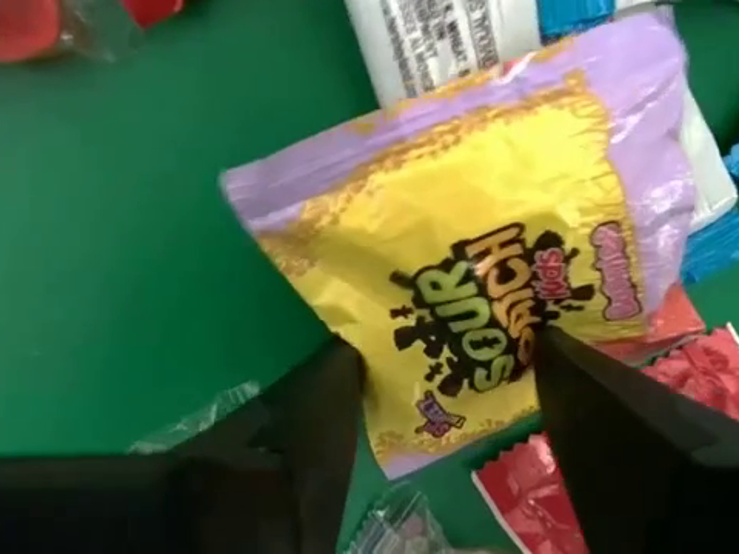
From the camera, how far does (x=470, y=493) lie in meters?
0.115

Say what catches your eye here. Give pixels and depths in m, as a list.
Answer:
- yellow Sour Patch pack (476, 277): 0.089 m

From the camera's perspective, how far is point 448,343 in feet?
0.312

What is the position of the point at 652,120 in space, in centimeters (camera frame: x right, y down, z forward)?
(5.0, -2.8, 8.5)

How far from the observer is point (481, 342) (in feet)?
0.311

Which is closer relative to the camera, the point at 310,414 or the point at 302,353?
the point at 310,414

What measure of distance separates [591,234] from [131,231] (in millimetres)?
88

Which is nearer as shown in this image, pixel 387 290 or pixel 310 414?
pixel 310 414

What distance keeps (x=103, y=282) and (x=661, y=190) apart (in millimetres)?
108

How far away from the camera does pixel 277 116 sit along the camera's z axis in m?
0.099

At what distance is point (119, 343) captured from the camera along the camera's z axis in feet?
0.347

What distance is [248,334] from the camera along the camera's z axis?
0.351 feet

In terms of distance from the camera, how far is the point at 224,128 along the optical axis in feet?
0.325

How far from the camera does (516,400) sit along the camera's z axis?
0.337 ft

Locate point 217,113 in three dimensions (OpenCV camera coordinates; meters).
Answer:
(-0.029, -0.032, 0.099)

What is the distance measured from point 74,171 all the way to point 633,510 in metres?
0.112

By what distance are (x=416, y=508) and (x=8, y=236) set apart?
0.103m
